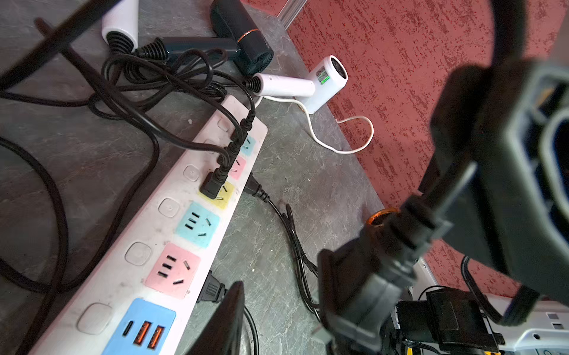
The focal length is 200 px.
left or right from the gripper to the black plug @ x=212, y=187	left
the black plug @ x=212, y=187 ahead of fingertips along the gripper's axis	12.4 cm
